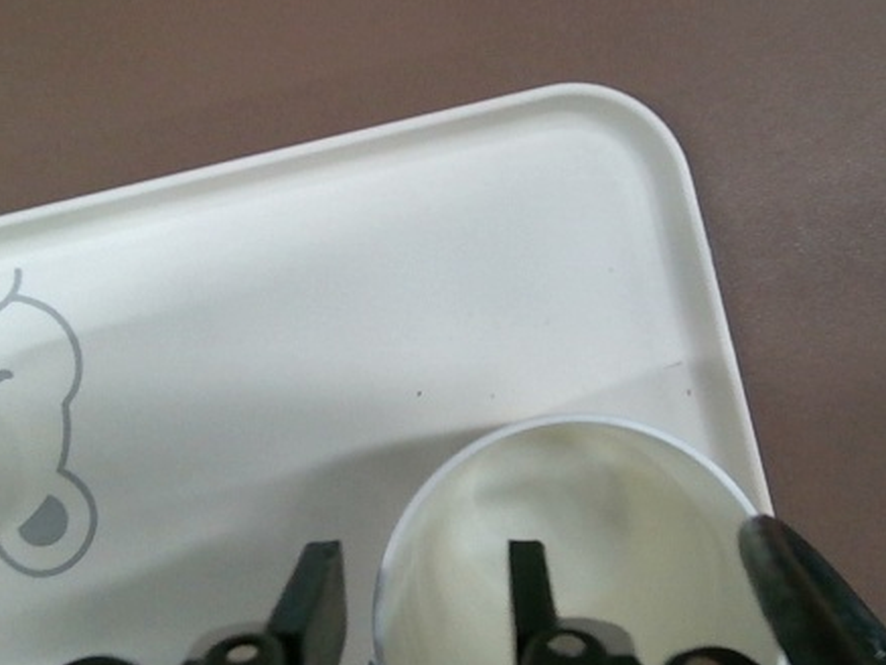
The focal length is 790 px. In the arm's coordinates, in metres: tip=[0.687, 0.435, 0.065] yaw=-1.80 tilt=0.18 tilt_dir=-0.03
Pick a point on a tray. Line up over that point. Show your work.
Tray: at (250, 347)
Spot straight below the gripper: (421, 580)
Offset right in the image ≈ -0.056 m
Offset up in the image ≈ 0.049 m
Image right, in the arm's axes = (cos(yaw), sin(yaw)) = (cos(-1.80), sin(-1.80)) = (-0.227, -0.974)
Image up, in the arm's axes = (-sin(yaw), cos(yaw)) = (0.974, -0.227)
Move = offset right × image right + offset up × image up = -0.056 × (-0.227, -0.974) + 0.049 × (0.974, -0.227) = (0.060, 0.043) m
Target = tip + move = (0.687, 0.435) + (0.060, 0.043) = (0.747, 0.478) m
Length of the move = √(0.060² + 0.043²) = 0.074 m
Lined up before the move (within 0.02 m)? 0.074 ≥ 0.02, so no
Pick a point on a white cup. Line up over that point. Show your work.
White cup: at (637, 515)
Spot straight below the gripper: (421, 580)
Offset right in the image ≈ 0.051 m
Offset up in the image ≈ 0.007 m
Image right, in the arm's axes = (cos(yaw), sin(yaw)) = (cos(-1.80), sin(-1.80)) = (-0.227, -0.974)
Image up, in the arm's axes = (-sin(yaw), cos(yaw)) = (0.974, -0.227)
Move = offset right × image right + offset up × image up = 0.051 × (-0.227, -0.974) + 0.007 × (0.974, -0.227) = (-0.005, -0.051) m
Target = tip + move = (0.687, 0.435) + (-0.005, -0.051) = (0.682, 0.384) m
Length of the move = √((-0.005)² + (-0.051)²) = 0.051 m
Lined up before the move (within 0.02 m)? 0.051 ≥ 0.02, so no
